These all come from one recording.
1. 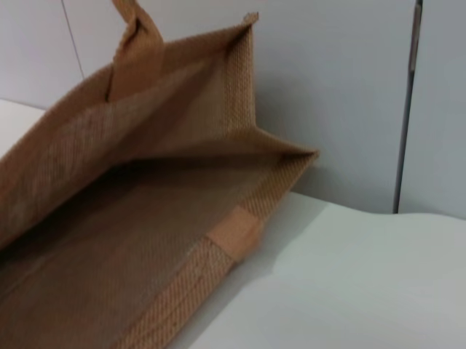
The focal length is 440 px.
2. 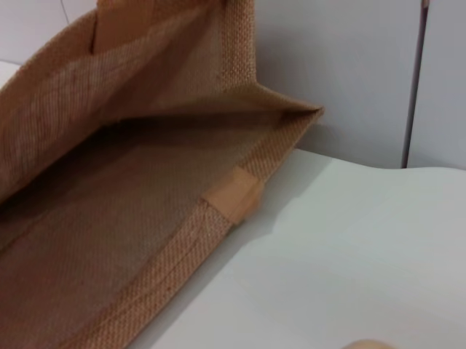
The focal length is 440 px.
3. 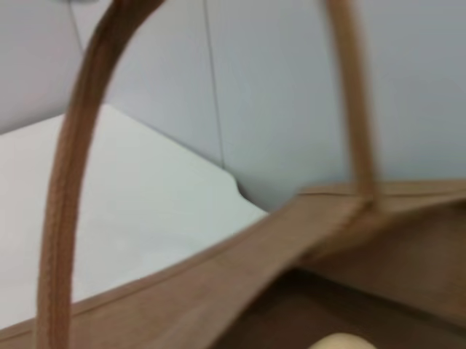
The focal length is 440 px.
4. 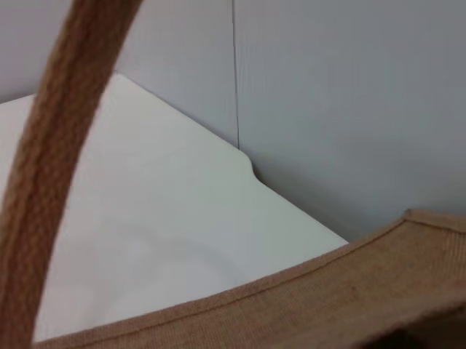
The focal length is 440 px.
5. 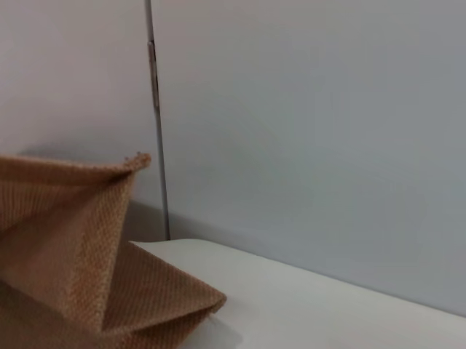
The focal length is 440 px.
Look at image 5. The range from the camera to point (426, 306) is 31.5 centimetres.
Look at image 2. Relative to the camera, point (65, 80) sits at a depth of 26.5 centimetres.
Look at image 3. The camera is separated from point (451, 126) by 33.1 centimetres.
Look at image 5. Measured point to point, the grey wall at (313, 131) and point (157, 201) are 15.5 centimetres apart.
